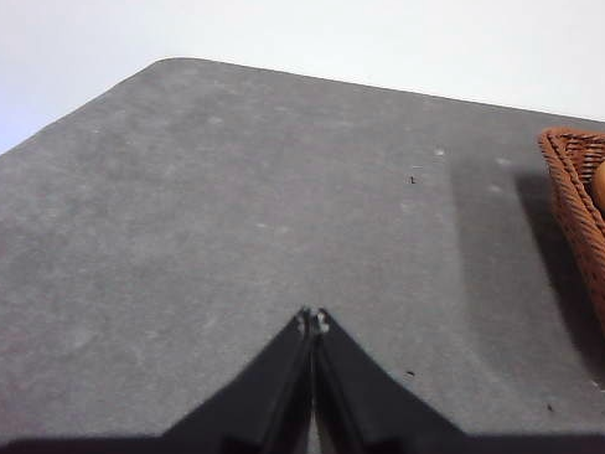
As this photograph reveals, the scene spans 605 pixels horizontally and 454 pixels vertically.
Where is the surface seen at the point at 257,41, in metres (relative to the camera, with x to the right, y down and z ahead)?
(-0.058, -0.239, 0.722)

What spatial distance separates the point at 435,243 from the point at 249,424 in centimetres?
34.9

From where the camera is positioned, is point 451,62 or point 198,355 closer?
point 198,355

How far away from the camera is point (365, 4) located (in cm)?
68.5

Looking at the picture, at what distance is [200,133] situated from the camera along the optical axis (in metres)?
0.54

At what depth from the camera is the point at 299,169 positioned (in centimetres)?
49.5

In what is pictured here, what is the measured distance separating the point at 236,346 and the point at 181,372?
0.03m

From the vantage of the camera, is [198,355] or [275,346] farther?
[198,355]

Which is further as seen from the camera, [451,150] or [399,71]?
[399,71]

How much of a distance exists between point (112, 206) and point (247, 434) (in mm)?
355

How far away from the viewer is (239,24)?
28.15 inches

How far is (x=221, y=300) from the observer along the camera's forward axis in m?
0.33

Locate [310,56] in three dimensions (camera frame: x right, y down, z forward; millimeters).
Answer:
(10, -221, 723)

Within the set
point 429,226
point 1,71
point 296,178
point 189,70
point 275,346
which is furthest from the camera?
point 1,71

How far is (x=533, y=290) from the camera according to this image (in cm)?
37.6

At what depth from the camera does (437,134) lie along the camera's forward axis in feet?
2.01

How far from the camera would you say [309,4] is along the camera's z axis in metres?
0.69

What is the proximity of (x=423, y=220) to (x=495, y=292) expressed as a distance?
0.09m

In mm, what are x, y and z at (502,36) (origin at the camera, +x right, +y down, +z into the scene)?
(246, -234, 685)

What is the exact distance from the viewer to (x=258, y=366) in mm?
101

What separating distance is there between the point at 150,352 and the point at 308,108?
414mm

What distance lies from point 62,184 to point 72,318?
0.508 ft

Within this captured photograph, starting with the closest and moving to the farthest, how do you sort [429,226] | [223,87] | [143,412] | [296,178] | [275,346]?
[275,346]
[143,412]
[429,226]
[296,178]
[223,87]
